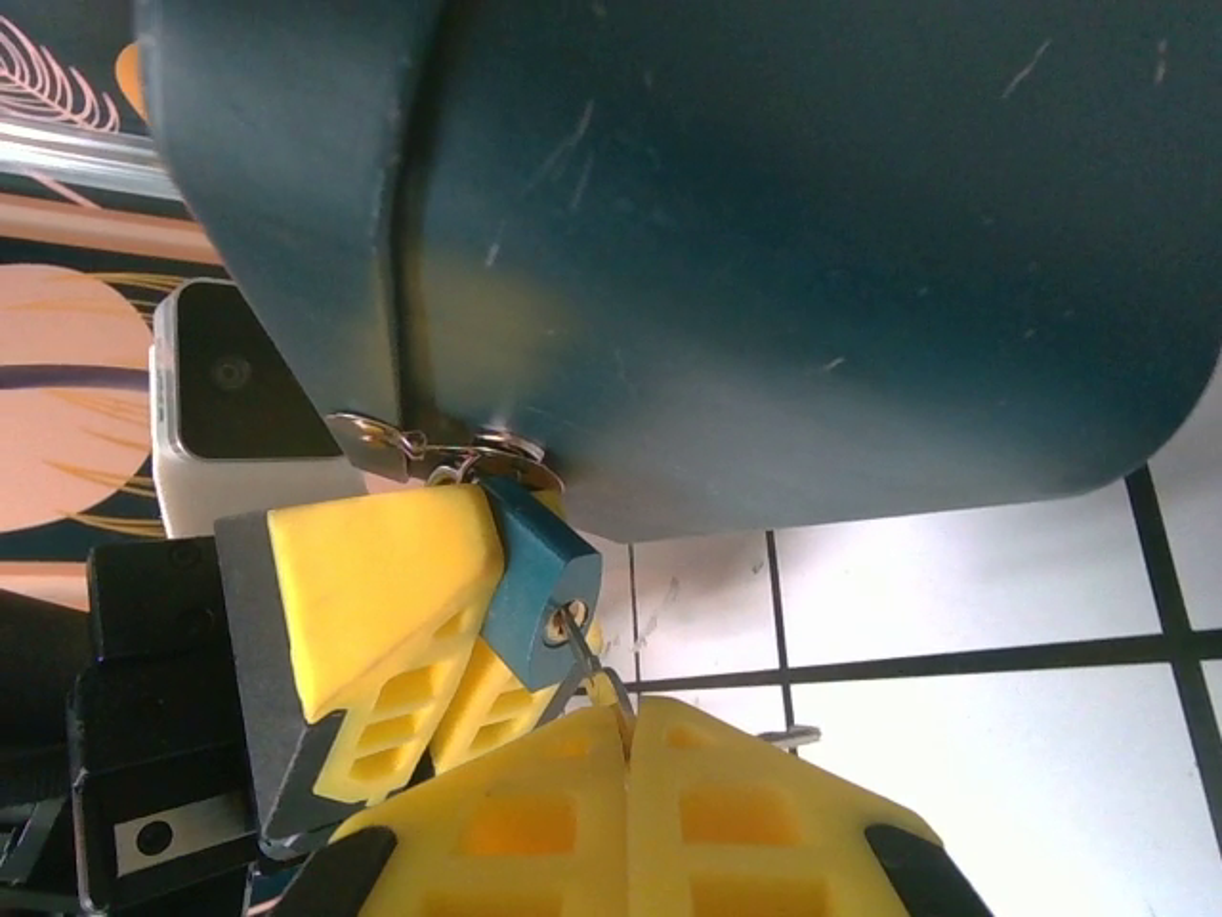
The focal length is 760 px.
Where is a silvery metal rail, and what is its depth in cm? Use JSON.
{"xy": [79, 157], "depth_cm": 72.5}
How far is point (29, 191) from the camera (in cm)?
71.6
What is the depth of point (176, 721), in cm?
14.8
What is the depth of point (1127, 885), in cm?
10.7
